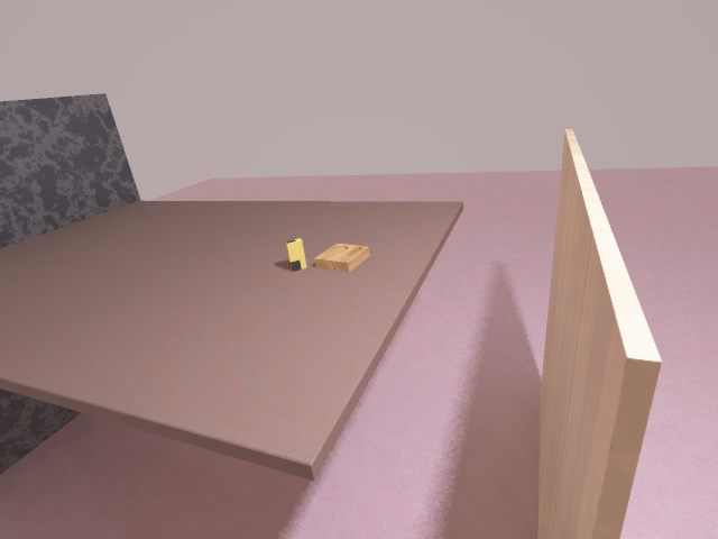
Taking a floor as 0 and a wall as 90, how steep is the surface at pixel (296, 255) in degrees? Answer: 90°
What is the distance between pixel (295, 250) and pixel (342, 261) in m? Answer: 0.121 m
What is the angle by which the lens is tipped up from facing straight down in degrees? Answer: 66°
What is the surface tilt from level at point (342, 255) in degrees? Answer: 3°
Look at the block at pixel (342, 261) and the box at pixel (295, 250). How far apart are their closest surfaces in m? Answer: 0.023 m
